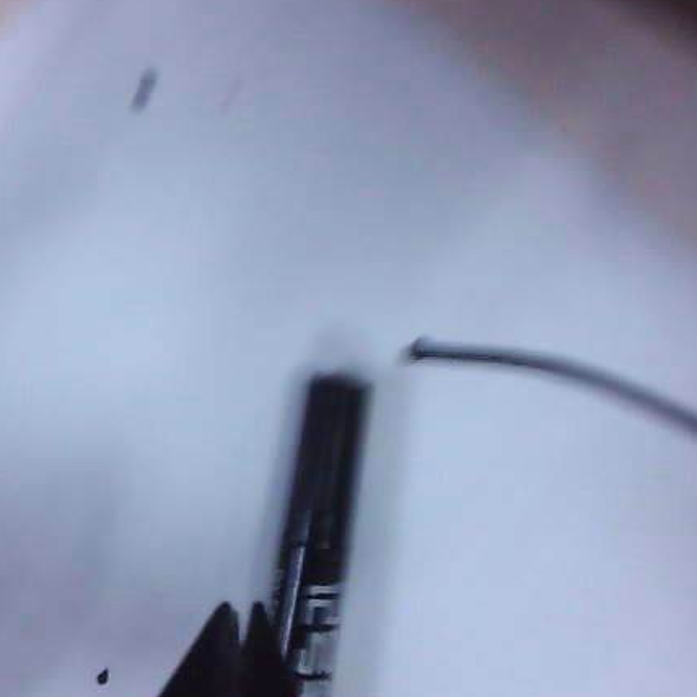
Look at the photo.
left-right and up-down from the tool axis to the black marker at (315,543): Right by 8 mm and down by 50 mm.
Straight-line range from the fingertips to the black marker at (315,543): 76 mm.
